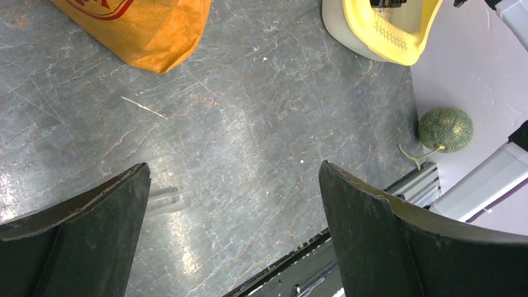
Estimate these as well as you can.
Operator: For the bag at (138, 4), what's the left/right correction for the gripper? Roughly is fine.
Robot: 4 in to the left
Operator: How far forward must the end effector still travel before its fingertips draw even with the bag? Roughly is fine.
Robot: 7 in
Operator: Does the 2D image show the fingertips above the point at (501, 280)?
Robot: yes
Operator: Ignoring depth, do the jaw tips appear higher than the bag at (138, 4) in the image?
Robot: no
